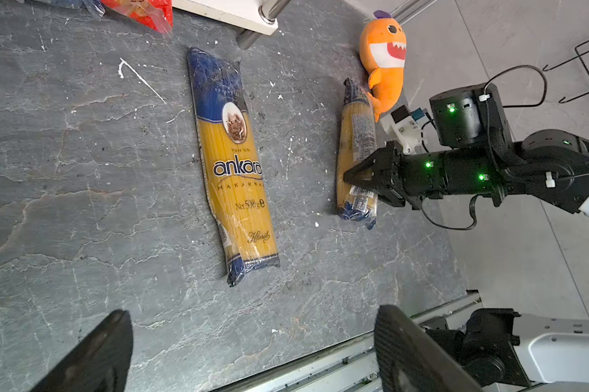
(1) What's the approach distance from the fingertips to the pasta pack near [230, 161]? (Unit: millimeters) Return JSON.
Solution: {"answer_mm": 271}
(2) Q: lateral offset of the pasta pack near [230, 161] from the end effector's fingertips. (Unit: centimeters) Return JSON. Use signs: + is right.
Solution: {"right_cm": -2.6}
